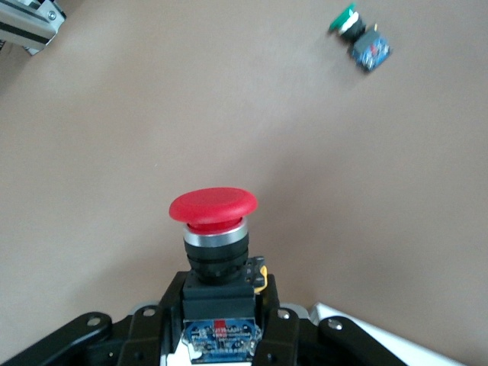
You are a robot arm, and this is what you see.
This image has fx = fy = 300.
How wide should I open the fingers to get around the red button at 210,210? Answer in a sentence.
The red button at 210,210 is approximately 3.6 cm in width.
